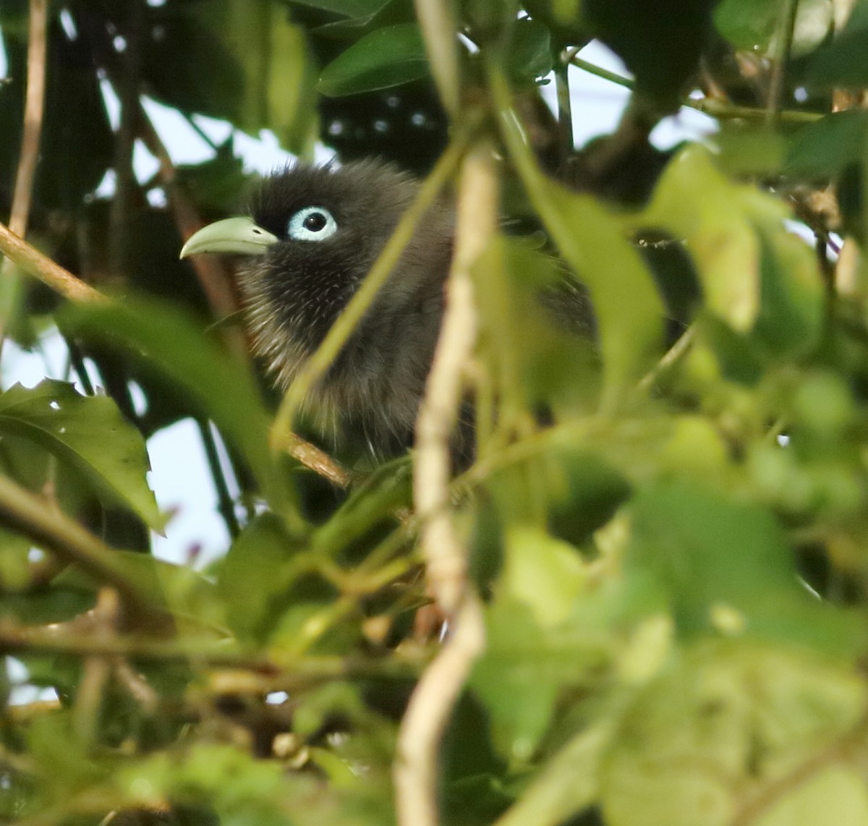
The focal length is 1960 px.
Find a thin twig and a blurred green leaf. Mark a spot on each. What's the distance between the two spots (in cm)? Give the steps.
Thin twig: pixel (451, 380), depth ≈ 53.4 cm
Blurred green leaf: pixel (600, 273), depth ≈ 49.4 cm
Gap in the image plane ≈ 4.5 cm
Depth gap = 53.4 - 49.4 = 4.0 cm
Total distance = √(gap in the image plane² + depth gap²) = √(4.5² + 4.0²) = 6.0 cm
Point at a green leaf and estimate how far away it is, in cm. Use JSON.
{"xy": [728, 570], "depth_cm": 46.2}
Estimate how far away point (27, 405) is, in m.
0.779
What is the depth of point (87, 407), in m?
0.767
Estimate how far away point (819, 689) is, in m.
0.451
